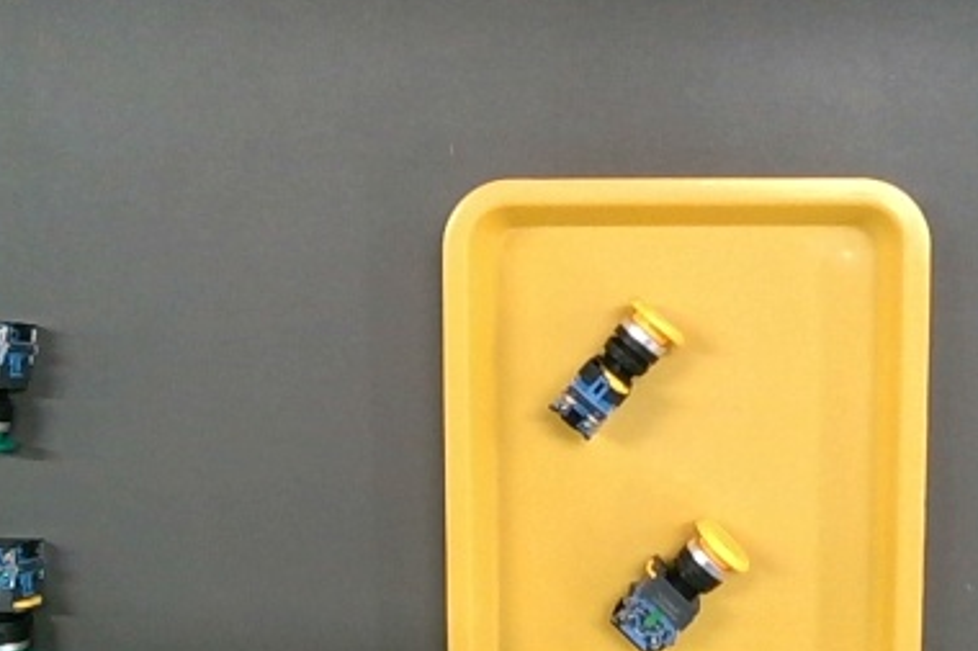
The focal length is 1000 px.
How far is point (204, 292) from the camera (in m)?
0.588
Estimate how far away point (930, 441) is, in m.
0.569
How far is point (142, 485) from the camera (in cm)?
59.9
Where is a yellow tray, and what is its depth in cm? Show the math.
Pixel: (781, 428)
Opposite edges: (446, 478), (922, 478)
Span in the image = 922 - 446 = 476 px
Real span ≈ 26.7 cm
Distance = focal length × real span / span in the image = 1000 × 26.7 / 476 = 56.1 cm
